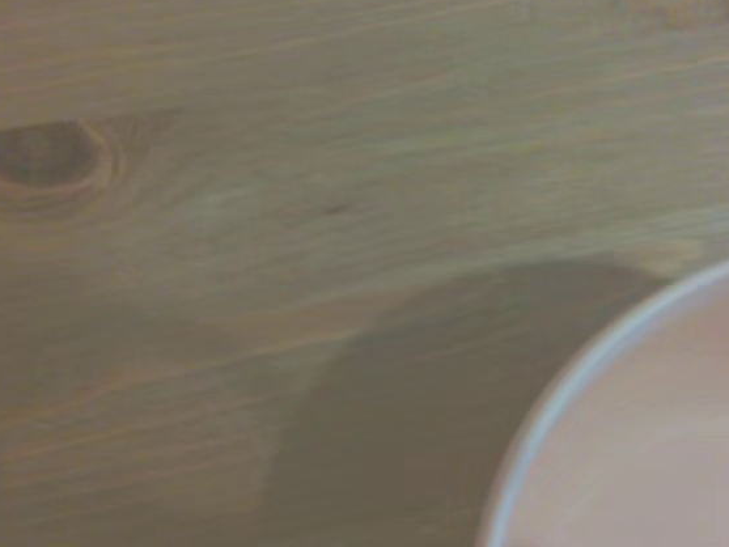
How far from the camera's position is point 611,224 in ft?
0.59

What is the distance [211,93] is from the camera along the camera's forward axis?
176mm

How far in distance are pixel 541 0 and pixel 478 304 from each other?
71 millimetres

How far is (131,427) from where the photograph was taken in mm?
166

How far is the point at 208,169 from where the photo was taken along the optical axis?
0.570 feet

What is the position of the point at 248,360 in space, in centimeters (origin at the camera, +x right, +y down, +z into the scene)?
(-2.4, 1.8, 16.9)

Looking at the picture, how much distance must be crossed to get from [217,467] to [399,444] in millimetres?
38

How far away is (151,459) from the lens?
6.50 inches

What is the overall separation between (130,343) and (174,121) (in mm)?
49

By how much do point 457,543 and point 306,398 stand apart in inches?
1.69

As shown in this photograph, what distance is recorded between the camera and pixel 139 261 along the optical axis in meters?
0.17

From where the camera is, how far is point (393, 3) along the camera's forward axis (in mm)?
182

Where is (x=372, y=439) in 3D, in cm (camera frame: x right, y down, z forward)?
(0.2, 3.5, 16.9)

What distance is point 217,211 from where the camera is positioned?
0.17 metres

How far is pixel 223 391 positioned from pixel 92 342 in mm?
29

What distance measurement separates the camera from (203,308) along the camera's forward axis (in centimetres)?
17.0

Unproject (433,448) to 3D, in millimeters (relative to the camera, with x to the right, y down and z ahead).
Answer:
(15, 37, 170)

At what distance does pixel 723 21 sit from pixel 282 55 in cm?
10.1
